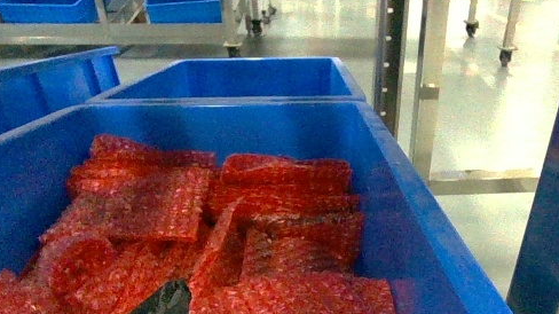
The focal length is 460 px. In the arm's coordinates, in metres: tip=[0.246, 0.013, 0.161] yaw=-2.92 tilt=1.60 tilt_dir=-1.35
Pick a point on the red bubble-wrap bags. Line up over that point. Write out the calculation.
Red bubble-wrap bags: at (219, 256)
Going straight down, the gripper lands: below the image
Error right in the image ≈ -0.096 m
Error up in the image ≈ 0.210 m
Image right, in the arm's axes = (cos(yaw), sin(yaw)) = (cos(-2.92), sin(-2.92)) = (-0.976, -0.220)
Image up, in the arm's axes = (-sin(yaw), cos(yaw)) = (0.220, -0.976)
Move = error right · image right + error up · image up = -0.096 · (-0.976, -0.220) + 0.210 · (0.220, -0.976) = (0.140, -0.184) m
Target = tip + move = (0.246, 0.013) + (0.140, -0.184) = (0.386, -0.171) m
Length of the move = √(0.140² + (-0.184)²) = 0.231 m
Lined up before the move (within 0.02 m)? 0.231 ≥ 0.02, so no
